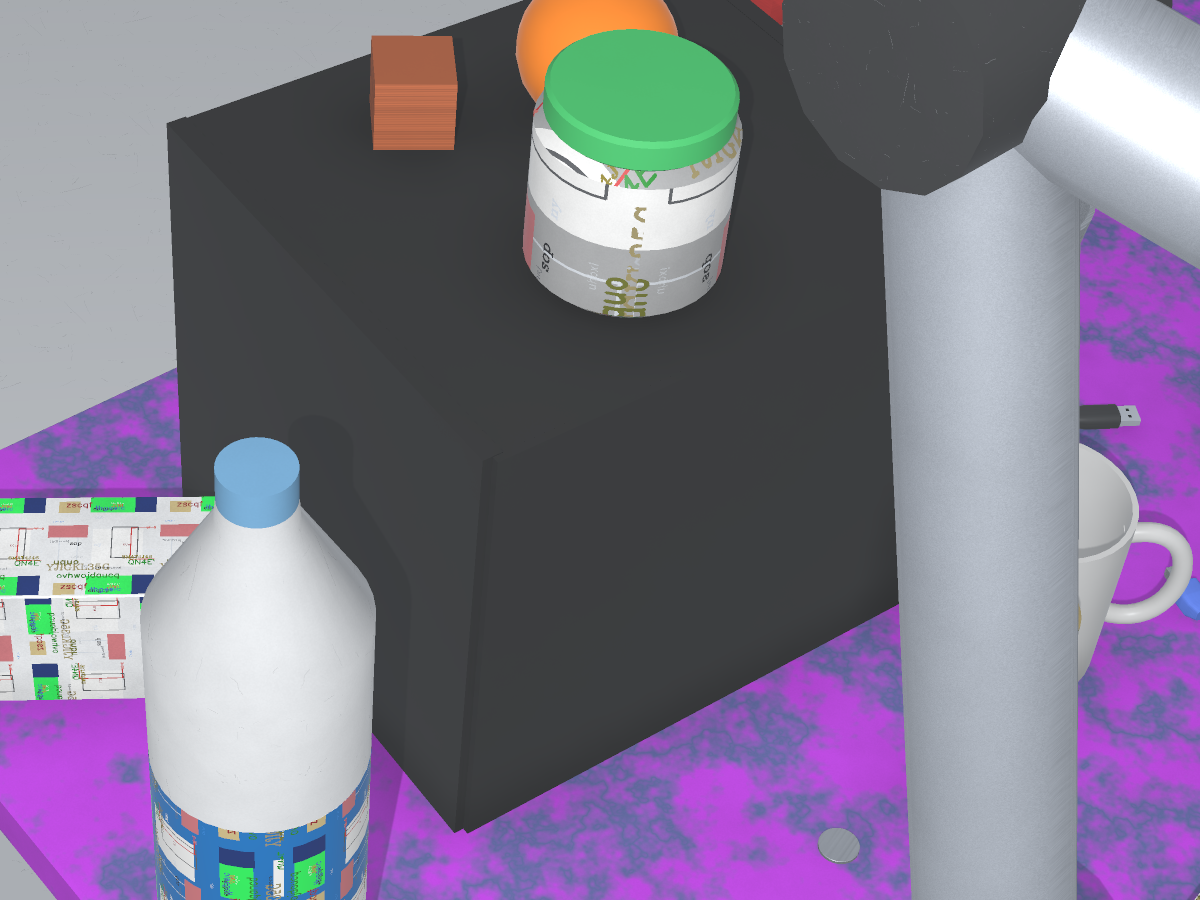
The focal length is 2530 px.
> Give me the range from the camera to the jar at (x=632, y=173).
1) 61.3 centimeters 2) 101.2 centimeters
2
> Between the plug at (x=1107, y=416) and the cube at (x=413, y=92), what's the distance?
1) 48.1 centimeters 2) 69.2 centimeters
1
> Which of the plug at (x=1107, y=416) or the bottle at (x=259, y=697) is the shorter distance from the camera?
1) the plug 2) the bottle
2
> What's the depth to the point at (x=610, y=19)?
1) 111.1 centimeters 2) 211.4 centimeters
1
> Distance of the point at (x=553, y=591) from the lens?
1) 181.0 centimeters 2) 39.2 centimeters 3) 108.6 centimeters 4) 65.2 centimeters
3
> Depth of the point at (x=1059, y=74) from the viewer?
1) 66.3 centimeters 2) 108.8 centimeters
1
